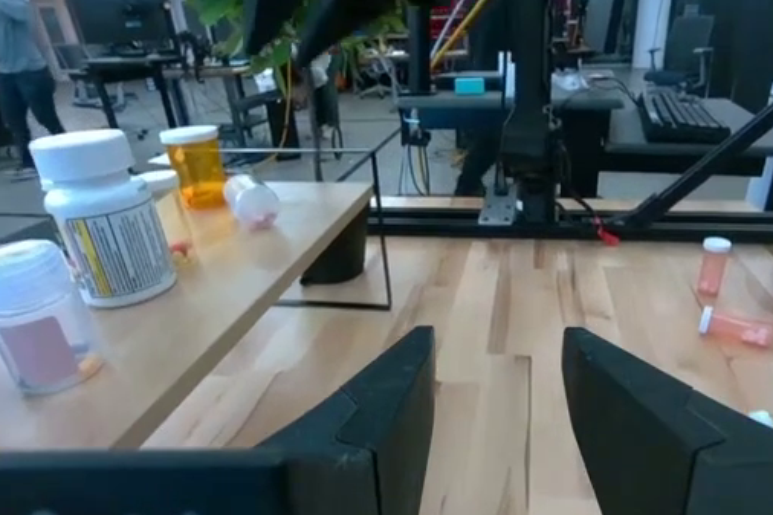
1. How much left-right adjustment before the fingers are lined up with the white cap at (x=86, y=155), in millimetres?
left by 197
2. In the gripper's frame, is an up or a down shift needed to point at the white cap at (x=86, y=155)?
up
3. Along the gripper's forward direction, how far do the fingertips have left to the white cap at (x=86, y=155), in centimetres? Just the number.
15.4
